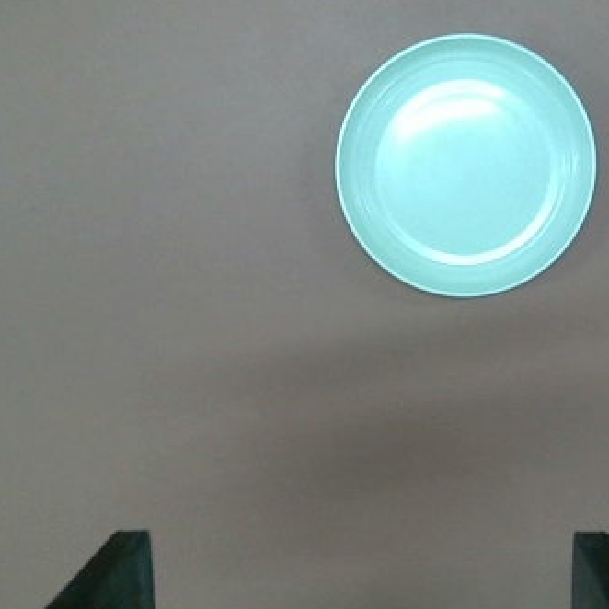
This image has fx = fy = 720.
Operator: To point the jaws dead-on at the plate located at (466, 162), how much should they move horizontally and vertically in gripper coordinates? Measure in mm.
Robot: right: 55 and up: 116
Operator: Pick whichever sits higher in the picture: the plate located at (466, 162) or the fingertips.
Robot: the plate located at (466, 162)
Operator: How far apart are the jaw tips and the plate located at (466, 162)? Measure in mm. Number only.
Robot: 426
